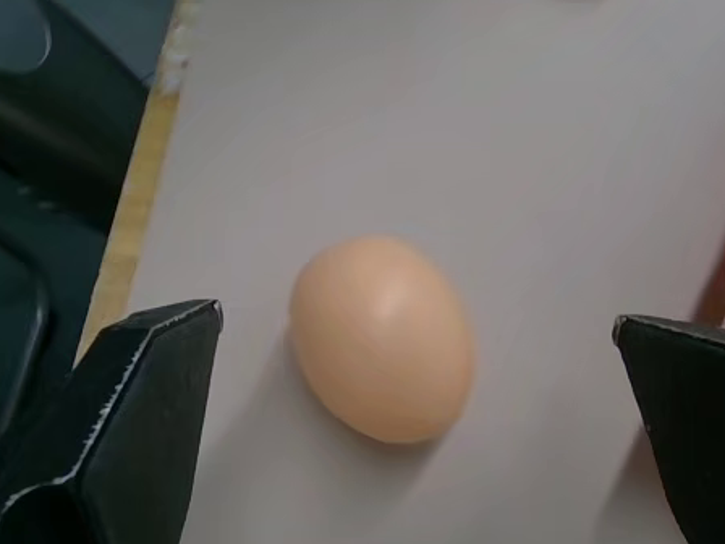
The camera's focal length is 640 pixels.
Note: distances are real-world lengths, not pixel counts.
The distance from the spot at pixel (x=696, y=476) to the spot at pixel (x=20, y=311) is 90 cm.
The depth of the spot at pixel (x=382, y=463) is 15 cm.
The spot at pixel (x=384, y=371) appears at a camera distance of 13 cm.
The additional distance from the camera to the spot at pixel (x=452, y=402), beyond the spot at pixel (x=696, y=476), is 6 cm.
